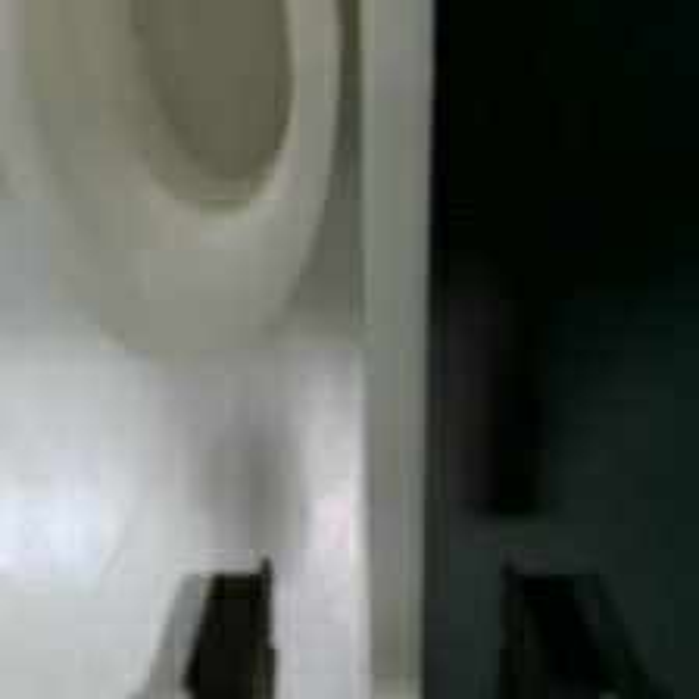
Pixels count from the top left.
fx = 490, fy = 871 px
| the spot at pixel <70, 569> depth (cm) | 12.1 |
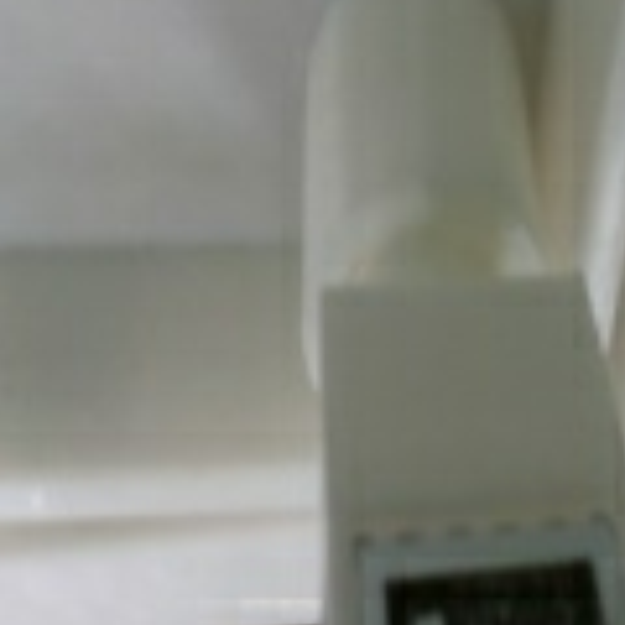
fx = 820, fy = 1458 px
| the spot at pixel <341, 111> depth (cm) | 11.7 |
